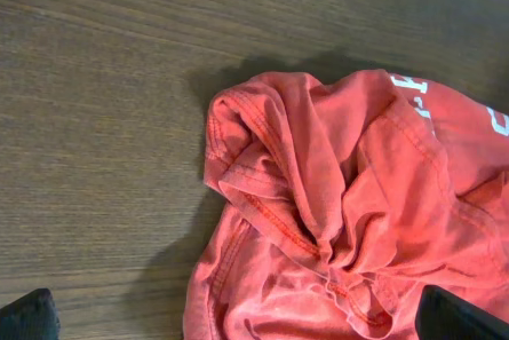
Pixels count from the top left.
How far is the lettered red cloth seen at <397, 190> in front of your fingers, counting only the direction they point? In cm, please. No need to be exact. 14 centimetres
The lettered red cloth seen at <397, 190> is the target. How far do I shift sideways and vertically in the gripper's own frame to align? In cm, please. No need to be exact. 10 centimetres right, then 4 centimetres down
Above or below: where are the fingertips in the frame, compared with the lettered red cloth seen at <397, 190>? below
